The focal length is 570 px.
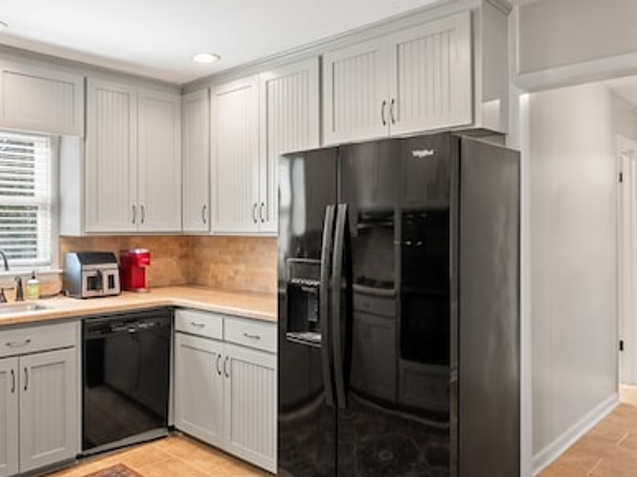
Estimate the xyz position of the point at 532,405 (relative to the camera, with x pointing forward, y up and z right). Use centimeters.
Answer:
(336, -95, 120)

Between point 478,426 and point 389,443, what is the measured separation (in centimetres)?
38

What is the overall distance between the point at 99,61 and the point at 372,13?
188 cm

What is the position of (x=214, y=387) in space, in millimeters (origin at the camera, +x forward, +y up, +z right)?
(3515, -941, -659)

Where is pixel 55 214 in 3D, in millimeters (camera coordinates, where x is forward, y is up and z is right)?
(3866, 170, -1877)

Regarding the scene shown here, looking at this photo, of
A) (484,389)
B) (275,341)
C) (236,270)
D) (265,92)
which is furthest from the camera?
(236,270)

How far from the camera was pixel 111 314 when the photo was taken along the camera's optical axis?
3.42m

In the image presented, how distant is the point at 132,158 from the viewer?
13.1 feet

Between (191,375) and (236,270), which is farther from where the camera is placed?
(236,270)

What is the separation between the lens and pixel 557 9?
2.83 m

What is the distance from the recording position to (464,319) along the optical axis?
2.42 meters

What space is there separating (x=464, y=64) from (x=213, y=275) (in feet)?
8.67

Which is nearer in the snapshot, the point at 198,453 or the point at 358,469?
the point at 358,469

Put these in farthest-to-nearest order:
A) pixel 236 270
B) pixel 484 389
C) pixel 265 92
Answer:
pixel 236 270 → pixel 265 92 → pixel 484 389

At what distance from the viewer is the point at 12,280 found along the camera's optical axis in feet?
11.8

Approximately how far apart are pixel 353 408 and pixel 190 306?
1458 millimetres

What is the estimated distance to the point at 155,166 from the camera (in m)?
4.14

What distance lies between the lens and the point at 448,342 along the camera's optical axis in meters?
2.35

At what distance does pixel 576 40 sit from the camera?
277 centimetres

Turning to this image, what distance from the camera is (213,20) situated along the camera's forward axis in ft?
9.80

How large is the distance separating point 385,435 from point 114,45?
267 cm

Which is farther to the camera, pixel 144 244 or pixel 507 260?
pixel 144 244

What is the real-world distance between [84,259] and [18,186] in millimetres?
674
